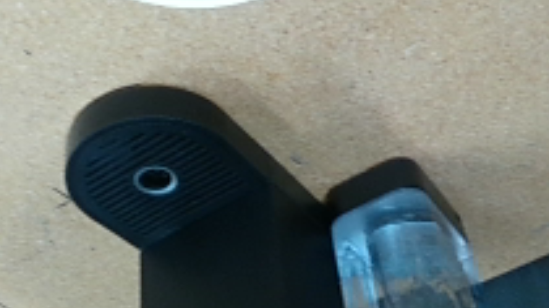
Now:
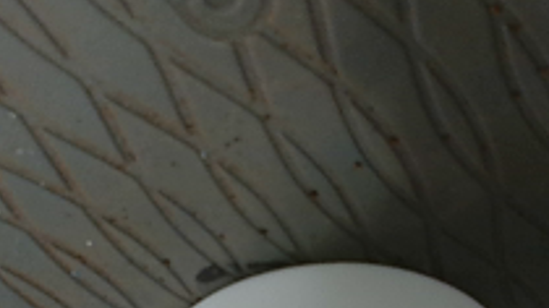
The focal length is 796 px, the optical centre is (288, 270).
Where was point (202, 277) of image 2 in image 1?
out of view
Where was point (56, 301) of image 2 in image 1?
out of view
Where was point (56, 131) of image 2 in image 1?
out of view
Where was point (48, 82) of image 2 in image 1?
out of view
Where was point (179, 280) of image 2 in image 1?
out of view
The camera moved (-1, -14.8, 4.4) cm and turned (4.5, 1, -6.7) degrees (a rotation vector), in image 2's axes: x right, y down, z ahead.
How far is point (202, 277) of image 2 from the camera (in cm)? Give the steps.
In image 1: out of view, so can't triangulate
Depth ≈ 12.3 cm
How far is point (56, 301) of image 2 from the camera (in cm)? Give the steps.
In image 1: out of view, so can't triangulate
Depth ≈ 12.7 cm
